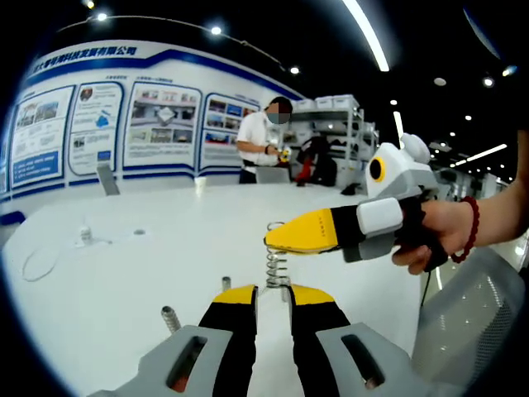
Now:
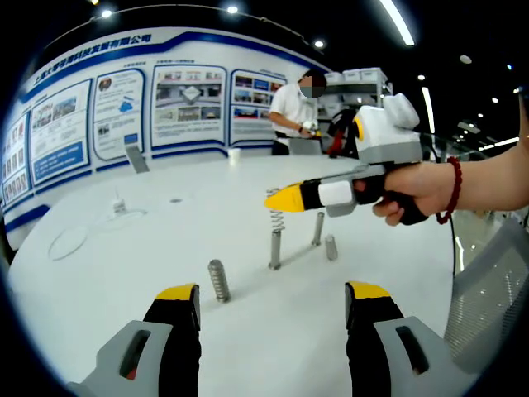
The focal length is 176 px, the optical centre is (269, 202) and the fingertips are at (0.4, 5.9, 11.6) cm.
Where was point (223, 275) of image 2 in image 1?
[176, 320]
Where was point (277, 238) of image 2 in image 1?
[227, 284]
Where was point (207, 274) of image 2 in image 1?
[162, 318]
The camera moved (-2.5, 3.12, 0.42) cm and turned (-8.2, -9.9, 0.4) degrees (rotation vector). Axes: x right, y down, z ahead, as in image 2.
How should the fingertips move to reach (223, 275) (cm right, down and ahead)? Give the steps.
Match in image 1: (176, 320)
Lens distortion: too large to triangulate
Estimated depth ≈ 16.1 cm
Right of the camera ≈ -4.6 cm
Down from the camera ≈ 7.3 cm
Offset = (right, down, depth) - fingertips = (-4.6, 7.3, 16.1) - (0.4, 5.9, 11.6) = (-5.0, 1.4, 4.5) cm
Is that point where the fingertips would close? no
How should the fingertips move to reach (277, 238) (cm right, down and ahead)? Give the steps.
Match in image 1: (227, 284)
Lens distortion: too large to triangulate
Estimated depth ≈ 20.9 cm
Right of the camera = (x - centre x) * depth / focal length = (277 - 269) * 20.9 / 176 = 0.9 cm
Down from the camera = (y - centre y) * depth / focal length = (238 - 202) * 20.9 / 176 = 4.3 cm
Offset = (right, down, depth) - fingertips = (0.9, 4.3, 20.9) - (0.4, 5.9, 11.6) = (0.5, -1.6, 9.3) cm
Is that point where the fingertips would close? no
